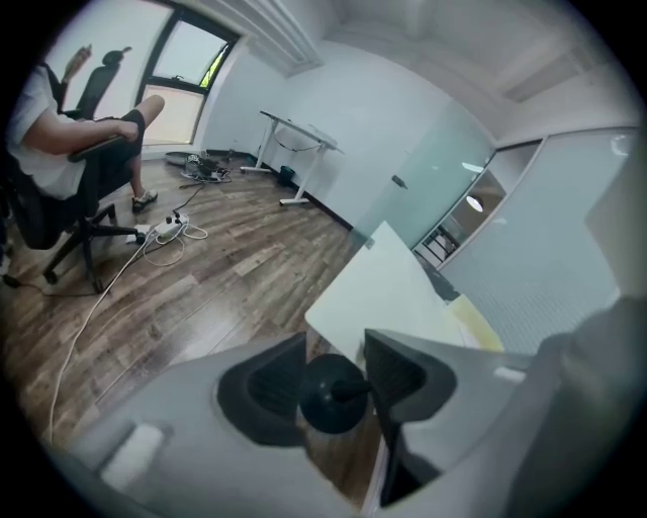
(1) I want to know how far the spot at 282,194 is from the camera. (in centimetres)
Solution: 203.1 cm
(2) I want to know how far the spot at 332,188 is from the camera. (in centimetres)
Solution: 216.6 cm
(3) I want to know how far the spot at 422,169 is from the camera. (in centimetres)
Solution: 161.7 cm
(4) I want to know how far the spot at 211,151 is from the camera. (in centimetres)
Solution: 172.7 cm
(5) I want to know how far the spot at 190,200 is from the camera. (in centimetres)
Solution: 107.6 cm
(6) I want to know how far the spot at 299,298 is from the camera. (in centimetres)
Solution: 103.6 cm
